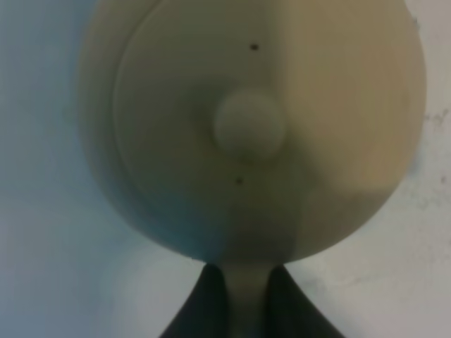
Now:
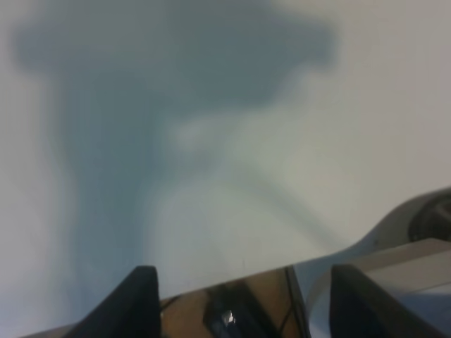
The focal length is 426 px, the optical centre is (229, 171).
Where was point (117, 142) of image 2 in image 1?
out of view
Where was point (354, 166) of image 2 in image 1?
out of view
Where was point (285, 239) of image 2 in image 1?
out of view
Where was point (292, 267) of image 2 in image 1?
out of view
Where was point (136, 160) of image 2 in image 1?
out of view
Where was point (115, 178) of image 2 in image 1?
out of view
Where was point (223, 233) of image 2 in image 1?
out of view
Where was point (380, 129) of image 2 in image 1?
out of view
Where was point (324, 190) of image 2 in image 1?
out of view
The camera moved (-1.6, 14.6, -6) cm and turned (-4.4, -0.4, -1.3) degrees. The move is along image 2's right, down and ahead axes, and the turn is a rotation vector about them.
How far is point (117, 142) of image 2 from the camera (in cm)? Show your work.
Match in image 1: out of view, so can't triangulate
Depth by eye: about 27.0 cm
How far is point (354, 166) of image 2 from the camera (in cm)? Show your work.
Match in image 1: out of view, so can't triangulate
Depth by eye: about 27.3 cm
